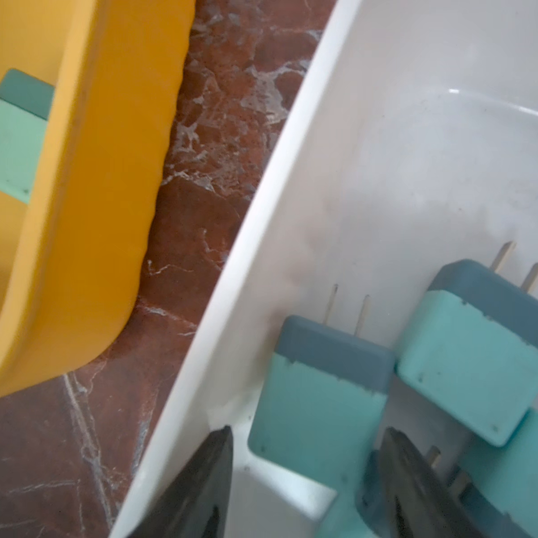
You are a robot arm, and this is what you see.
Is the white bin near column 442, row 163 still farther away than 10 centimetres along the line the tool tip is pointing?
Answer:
Nope.
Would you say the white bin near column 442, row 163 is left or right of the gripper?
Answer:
From what I can see, right.
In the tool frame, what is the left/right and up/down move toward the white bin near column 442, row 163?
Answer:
You'd move 5.8 centimetres to the right and 6.8 centimetres up.
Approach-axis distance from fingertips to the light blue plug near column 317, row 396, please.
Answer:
1.1 centimetres from the fingertips.
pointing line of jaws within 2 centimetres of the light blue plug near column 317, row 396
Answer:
Yep.
